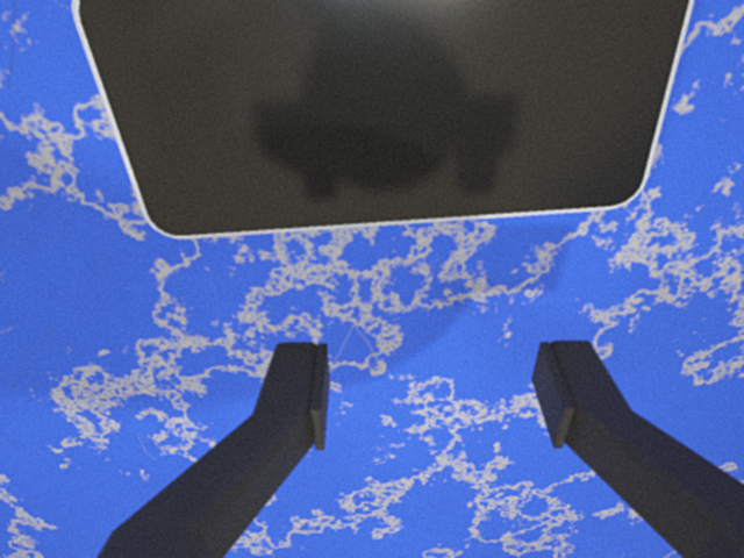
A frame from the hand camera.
how far is the phone off the gripper centerline, left or right?
=> Left: 12mm
How far is the phone from where the picture was taken?
=> Roughly 136mm
What's the straight-line gap from fingertip to the spot at pixel (71, 523)?
=> Roughly 227mm
Left/right offset of the spot at pixel (686, 86) with respect to the end effector?
=> Right: 70mm
Distance from the jaw tips to the spot at pixel (686, 86) along the approach axis?
=> Roughly 57mm
Tell me the gap between the fingertips and the spot at pixel (334, 93).
=> Roughly 69mm
